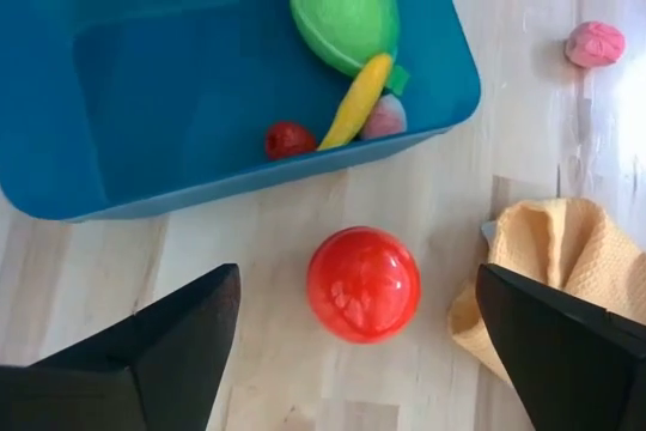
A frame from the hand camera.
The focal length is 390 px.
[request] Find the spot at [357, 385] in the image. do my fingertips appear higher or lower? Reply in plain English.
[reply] The fingertips are higher in the image.
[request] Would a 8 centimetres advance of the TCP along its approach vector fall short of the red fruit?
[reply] no
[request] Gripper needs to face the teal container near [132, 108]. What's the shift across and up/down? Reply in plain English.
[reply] To line the gripper up with the teal container, it should move 11.5 centimetres to the left and 3.6 centimetres up.
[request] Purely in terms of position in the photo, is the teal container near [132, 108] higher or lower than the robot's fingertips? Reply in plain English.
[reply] In the photo, the teal container near [132, 108] appears higher than the robot's fingertips.
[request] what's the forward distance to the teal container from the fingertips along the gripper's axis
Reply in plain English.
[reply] The forward offset of the teal container from the gripper's fingertips along the gripper's axis is 11.4 centimetres.
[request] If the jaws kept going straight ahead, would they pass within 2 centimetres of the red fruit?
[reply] no
